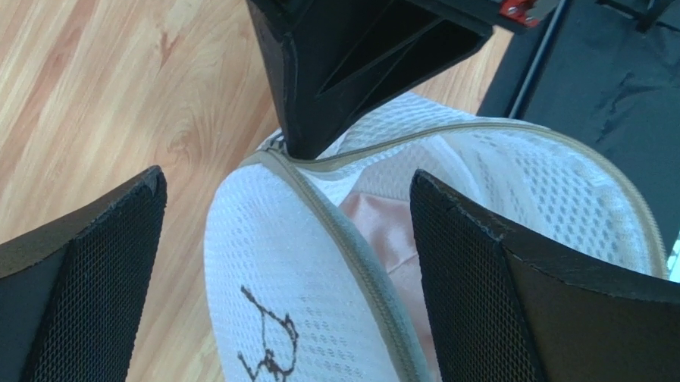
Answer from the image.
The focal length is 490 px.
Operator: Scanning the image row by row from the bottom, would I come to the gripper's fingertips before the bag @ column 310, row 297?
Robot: no
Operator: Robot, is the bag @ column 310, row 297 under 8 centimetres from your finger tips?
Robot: yes
